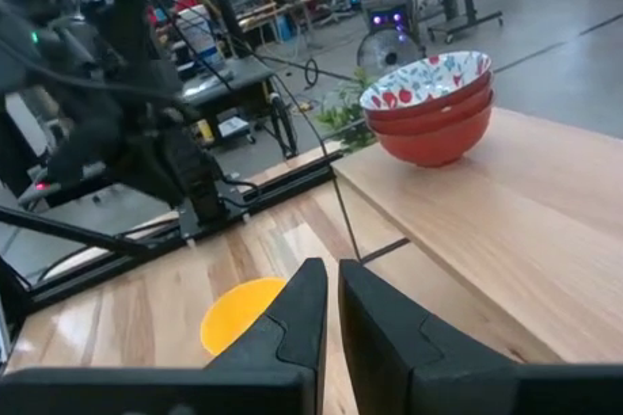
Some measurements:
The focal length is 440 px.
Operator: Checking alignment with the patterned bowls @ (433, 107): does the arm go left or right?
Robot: right
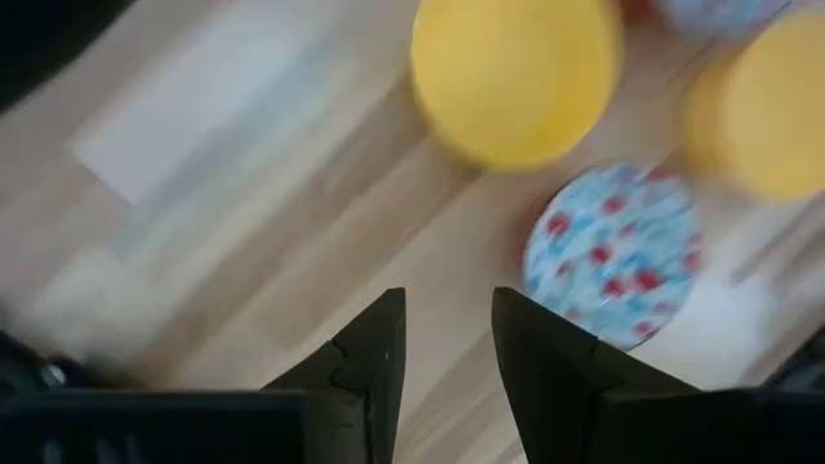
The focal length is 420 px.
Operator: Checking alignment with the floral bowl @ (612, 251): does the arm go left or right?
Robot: right
